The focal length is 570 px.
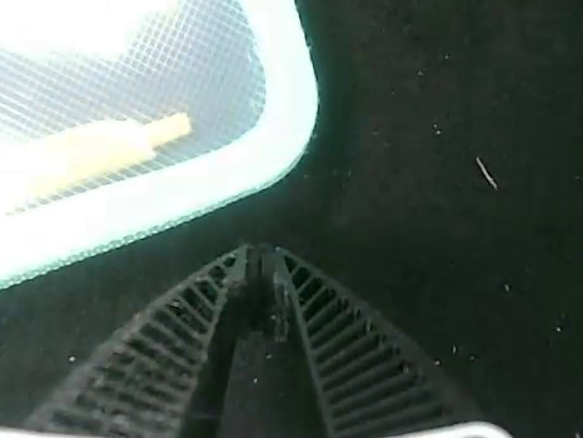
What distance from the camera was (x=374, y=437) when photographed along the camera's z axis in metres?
0.086

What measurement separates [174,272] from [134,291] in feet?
0.036

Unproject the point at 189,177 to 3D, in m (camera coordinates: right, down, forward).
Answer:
(-0.025, -0.010, 0.139)

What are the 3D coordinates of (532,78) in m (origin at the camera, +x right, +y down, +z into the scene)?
(0.064, -0.037, 0.151)

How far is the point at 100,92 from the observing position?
5.93 inches

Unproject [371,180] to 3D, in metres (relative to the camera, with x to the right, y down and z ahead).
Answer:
(0.021, -0.010, 0.151)

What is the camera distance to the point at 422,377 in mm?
94

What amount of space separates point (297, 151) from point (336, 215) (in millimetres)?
21

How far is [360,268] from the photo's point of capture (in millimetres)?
150

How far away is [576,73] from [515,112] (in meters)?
0.020

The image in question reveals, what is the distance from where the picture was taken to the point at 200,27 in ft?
0.496

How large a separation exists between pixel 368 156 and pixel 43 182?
84mm

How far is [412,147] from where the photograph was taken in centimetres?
15.1

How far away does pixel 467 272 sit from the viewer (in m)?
0.150

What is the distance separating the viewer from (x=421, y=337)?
0.150 meters

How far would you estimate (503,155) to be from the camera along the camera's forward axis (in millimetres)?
151

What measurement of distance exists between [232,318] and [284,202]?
4.3cm

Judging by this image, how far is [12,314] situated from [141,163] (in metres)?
0.050
